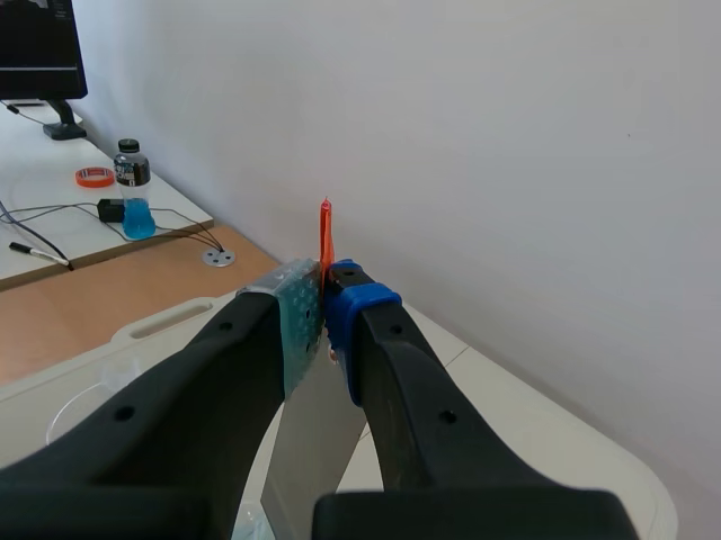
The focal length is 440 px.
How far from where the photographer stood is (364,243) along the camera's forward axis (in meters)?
0.860

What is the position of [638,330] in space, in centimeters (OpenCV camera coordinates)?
(36.3, 8.4, 58.4)

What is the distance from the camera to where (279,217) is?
3.298 feet

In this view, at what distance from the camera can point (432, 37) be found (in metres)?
0.629

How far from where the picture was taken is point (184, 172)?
1.209 metres

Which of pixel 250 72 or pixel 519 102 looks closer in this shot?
pixel 519 102

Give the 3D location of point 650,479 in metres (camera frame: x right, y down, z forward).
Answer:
(0.310, 0.233, 0.475)

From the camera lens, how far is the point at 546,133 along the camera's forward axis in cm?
57.3

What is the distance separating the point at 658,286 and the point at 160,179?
1.247m

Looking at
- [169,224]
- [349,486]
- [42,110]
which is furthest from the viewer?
[42,110]

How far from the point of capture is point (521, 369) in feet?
2.385

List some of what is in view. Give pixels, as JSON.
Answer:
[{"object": "orange handle", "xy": [326, 230]}]

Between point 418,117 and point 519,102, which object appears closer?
point 519,102

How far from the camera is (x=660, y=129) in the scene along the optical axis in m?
0.493

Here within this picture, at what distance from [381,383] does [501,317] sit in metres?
0.669

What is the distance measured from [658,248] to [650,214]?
0.143ft

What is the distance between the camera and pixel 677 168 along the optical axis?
49.5 cm

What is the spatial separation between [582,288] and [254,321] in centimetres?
61.5
